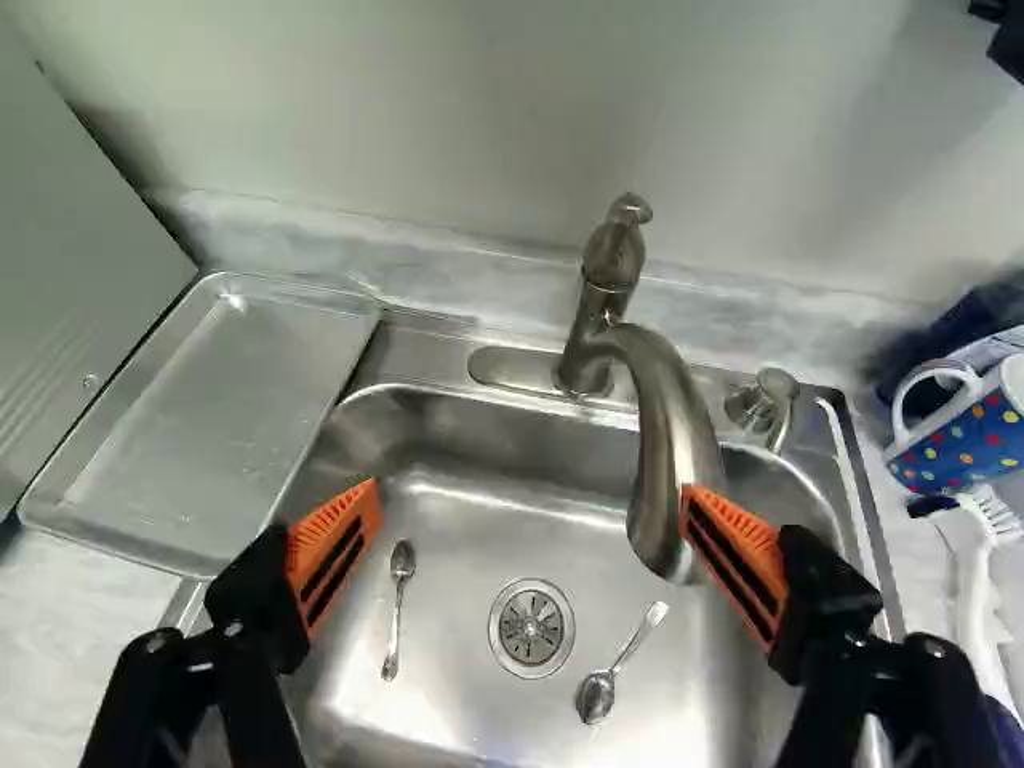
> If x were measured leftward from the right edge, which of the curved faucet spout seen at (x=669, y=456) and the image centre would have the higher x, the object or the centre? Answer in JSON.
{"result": "the centre"}
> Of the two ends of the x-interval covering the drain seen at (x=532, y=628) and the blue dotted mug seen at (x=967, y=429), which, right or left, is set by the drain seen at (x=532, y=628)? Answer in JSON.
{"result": "left"}
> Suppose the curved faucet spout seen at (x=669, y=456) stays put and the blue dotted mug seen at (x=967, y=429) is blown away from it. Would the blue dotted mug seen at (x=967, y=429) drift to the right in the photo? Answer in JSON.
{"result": "yes"}
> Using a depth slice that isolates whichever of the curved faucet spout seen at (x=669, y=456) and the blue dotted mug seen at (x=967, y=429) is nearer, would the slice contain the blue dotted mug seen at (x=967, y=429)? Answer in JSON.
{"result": "no"}
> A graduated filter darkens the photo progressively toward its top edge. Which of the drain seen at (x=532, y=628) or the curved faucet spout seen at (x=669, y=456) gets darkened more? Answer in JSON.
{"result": "the curved faucet spout"}
